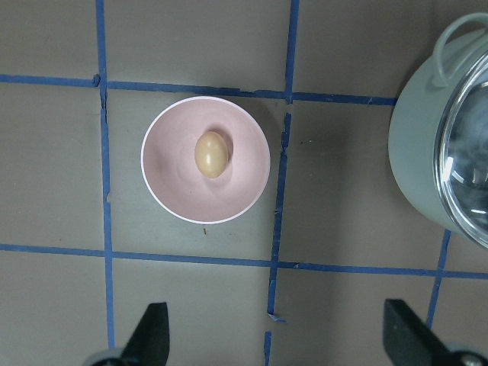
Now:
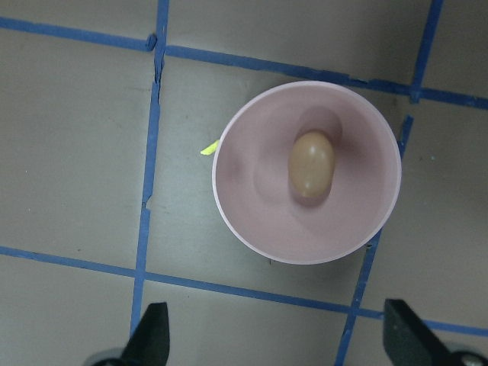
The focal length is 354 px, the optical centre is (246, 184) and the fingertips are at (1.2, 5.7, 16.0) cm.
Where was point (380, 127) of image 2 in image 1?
[250, 123]
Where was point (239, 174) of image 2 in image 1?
[166, 167]
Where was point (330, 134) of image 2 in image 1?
[222, 132]
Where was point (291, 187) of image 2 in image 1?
[201, 172]
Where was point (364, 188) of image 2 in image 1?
[252, 166]
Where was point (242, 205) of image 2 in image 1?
[169, 188]
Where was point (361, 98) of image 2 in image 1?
[233, 104]
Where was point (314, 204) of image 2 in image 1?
[219, 181]
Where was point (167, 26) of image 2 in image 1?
[106, 68]
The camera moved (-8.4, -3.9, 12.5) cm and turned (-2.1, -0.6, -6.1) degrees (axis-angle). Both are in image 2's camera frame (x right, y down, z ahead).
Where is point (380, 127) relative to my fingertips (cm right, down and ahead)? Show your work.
In image 1: (250, 123)
Lens distortion: small
With the camera's turn undone = (250, 123) rotated by (2.1, 0.6, 6.1) degrees = (261, 111)
Disparity in x = 261 - 380 = -119 px
Pixels from centre = 261 - 246 = 15 px
Depth = (focal length * move right - pixels from centre * move ahead) / disparity = (354 * (-8.4) - 15 * 12.5) / (-119) = (-2973.6 - 187.5) / (-119) = -3161.1 / (-119) = 26.6 cm
Right of the camera = (x - centre x) * depth / focal length = (380 - 246) * 26.6 / 354 = 10.1 cm
Down from the camera = (y - centre y) * depth / focal length = (127 - 184) * 26.6 / 354 = -4.3 cm
From the fingertips = (right, down, depth) - fingertips = (10.1, -4.3, 26.6) - (1.2, 5.7, 16.0) = (8.9, -10.0, 10.6) cm
Would closing now pinch that exact spot? no
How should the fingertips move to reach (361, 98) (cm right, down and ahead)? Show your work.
In image 1: (233, 104)
Lens distortion: small
With the camera's turn undone = (233, 104) rotated by (2.1, 0.6, 6.1) degrees = (246, 90)
Disparity in x = 246 - 361 = -115 px
Pixels from centre = 246 - 246 = 0 px
Depth = (focal length * move right - pixels from centre * move ahead) / disparity = (354 * (-8.4) - 0 * 12.5) / (-115) = (-2973.6 - 0) / (-115) = -2973.6 / (-115) = 25.9 cm
Right of the camera = (x - centre x) * depth / focal length = (361 - 246) * 25.9 / 354 = 8.4 cm
Down from the camera = (y - centre y) * depth / focal length = (98 - 184) * 25.9 / 354 = -6.3 cm
From the fingertips = (right, down, depth) - fingertips = (8.4, -6.3, 25.9) - (1.2, 5.7, 16.0) = (7.2, -12.0, 9.9) cm
Would closing now pinch that exact spot? no
